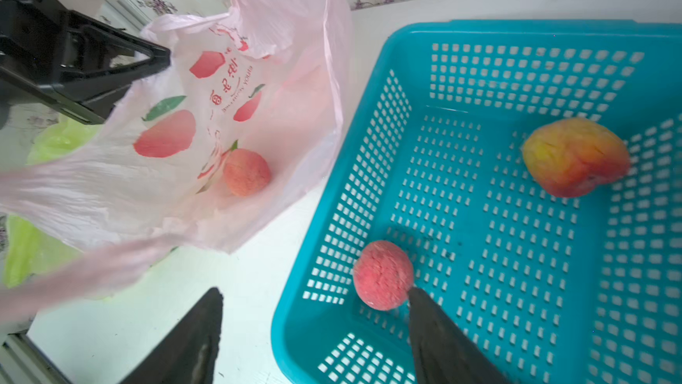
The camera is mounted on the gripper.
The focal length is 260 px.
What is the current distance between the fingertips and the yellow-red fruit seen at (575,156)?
271 mm
